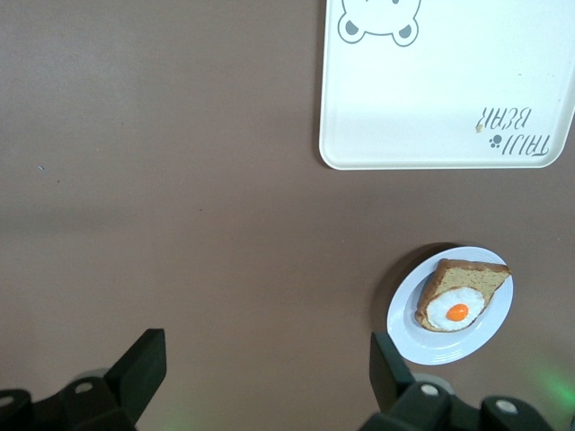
The plate @ (409,328) sits deeper in the scene than pixel (151,22), by 18.7 cm.
Pixel (558,256) sits deeper in the scene than pixel (23,373), by 10.7 cm.
distance from pixel (19,299) to pixel (490,107) is roughly 68.7 cm
distance from pixel (532,203) to the plate @ (409,328) is roughly 28.0 cm
The offset in depth of pixel (532,203) relative to pixel (19,299) is 9.7 cm.
Pixel (490,107) appears at a camera distance of 48.1 cm.
The camera sees pixel (283,273) at a depth of 51.2 cm.
